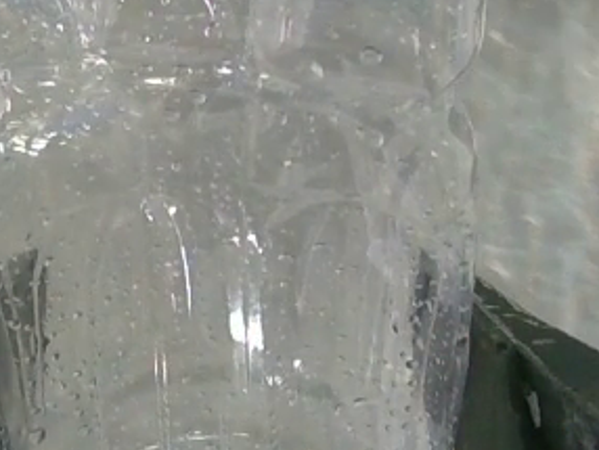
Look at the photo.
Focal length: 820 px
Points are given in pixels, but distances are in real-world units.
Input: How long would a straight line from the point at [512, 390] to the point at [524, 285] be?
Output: From the point at [512, 390] to the point at [524, 285] it is 36.1 cm.
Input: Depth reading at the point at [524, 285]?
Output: The point at [524, 285] lies at roughly 45.4 cm from the camera.
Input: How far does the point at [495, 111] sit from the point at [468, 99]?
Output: Measured in 3D, the distance from the point at [468, 99] to the point at [495, 111] is 1.6 cm.
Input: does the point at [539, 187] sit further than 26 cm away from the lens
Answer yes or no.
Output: Yes.
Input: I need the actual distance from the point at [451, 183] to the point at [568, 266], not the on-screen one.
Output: The distance from the point at [451, 183] to the point at [568, 266] is 7.5 cm.
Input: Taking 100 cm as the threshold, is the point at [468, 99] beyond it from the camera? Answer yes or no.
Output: No.
